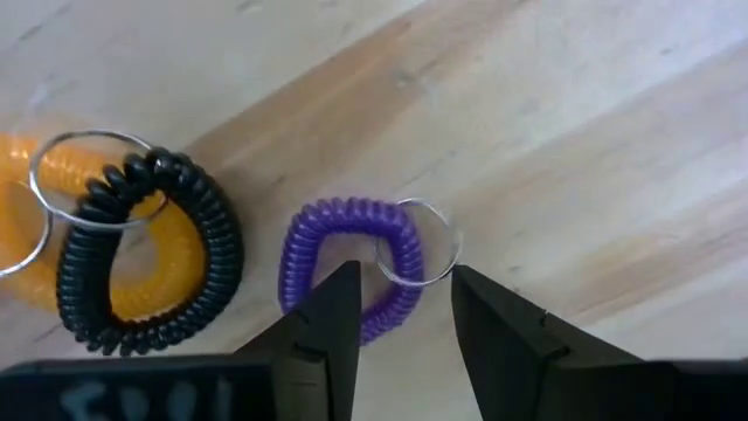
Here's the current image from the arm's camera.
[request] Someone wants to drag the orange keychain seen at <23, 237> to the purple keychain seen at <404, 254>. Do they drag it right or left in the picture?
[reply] Right.
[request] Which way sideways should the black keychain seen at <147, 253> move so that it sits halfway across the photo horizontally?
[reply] Right.
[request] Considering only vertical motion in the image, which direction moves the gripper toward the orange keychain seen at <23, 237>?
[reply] Up.
